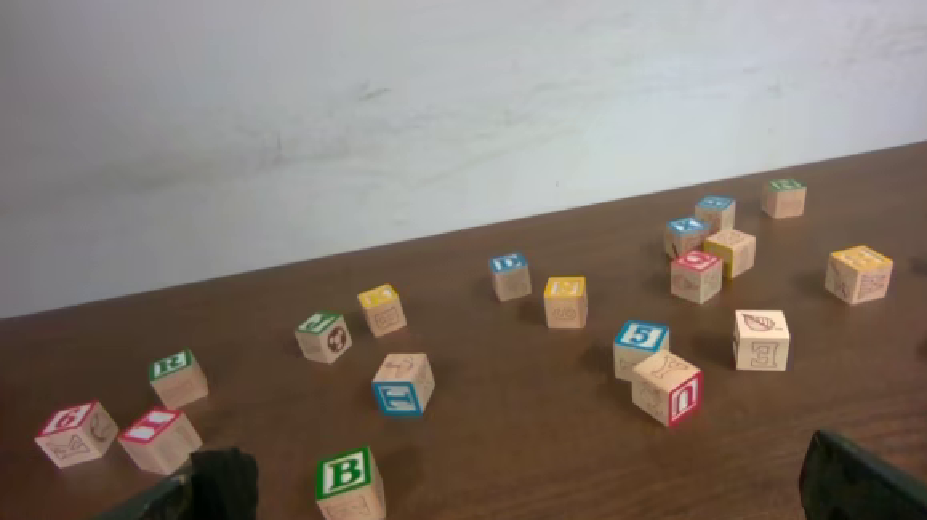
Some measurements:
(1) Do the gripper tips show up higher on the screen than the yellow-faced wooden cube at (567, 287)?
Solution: nope
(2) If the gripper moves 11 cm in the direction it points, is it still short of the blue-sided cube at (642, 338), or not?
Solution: yep
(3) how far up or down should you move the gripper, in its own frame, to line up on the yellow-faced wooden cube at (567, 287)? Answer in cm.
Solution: down 11.1 cm
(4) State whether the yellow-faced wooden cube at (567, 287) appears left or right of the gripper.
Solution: right
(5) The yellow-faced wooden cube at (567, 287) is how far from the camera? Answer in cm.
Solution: approx. 41.9 cm
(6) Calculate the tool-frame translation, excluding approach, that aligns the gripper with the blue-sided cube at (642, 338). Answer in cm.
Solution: right 8.6 cm and down 11.1 cm
